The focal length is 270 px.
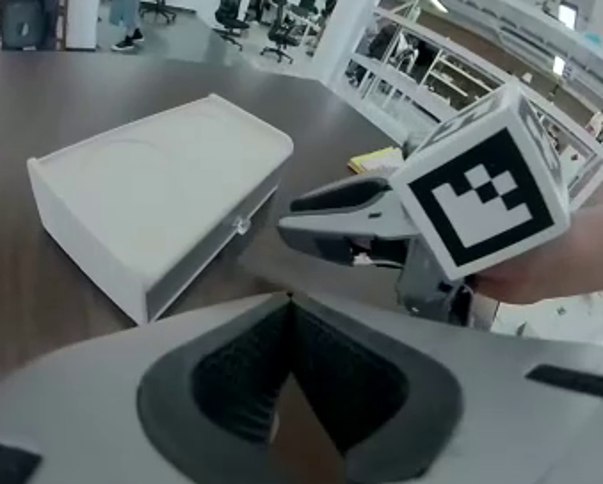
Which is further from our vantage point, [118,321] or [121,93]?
[121,93]

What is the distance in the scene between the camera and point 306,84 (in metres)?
0.746

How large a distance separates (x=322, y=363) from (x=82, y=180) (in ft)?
0.664

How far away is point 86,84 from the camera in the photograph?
0.325 metres

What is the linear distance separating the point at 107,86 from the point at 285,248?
0.423 m

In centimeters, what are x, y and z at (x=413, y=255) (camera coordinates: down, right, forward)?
(1.0, 6.5, 15.4)

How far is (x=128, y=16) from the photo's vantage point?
1627 mm

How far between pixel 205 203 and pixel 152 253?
0.064 m

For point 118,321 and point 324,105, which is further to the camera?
point 324,105

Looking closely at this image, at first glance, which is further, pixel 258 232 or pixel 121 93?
pixel 121 93

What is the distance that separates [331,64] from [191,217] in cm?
226.1

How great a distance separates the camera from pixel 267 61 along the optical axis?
371.4 centimetres

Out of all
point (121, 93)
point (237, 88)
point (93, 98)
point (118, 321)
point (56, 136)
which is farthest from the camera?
point (237, 88)

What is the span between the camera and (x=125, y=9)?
1.553m

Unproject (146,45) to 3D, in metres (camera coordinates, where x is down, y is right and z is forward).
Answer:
(-2.023, -1.689, 2.064)

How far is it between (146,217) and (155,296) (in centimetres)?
5.6

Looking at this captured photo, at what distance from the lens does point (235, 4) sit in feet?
10.287

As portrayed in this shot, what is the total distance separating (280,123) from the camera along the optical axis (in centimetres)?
50.3

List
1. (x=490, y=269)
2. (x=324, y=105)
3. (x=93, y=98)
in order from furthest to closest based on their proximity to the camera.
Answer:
(x=324, y=105) > (x=93, y=98) > (x=490, y=269)

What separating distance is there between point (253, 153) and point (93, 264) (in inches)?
7.43

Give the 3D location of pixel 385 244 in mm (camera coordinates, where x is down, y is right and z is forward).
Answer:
(3, 55, 177)

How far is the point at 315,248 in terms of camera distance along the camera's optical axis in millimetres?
212

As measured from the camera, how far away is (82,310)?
0.184 metres
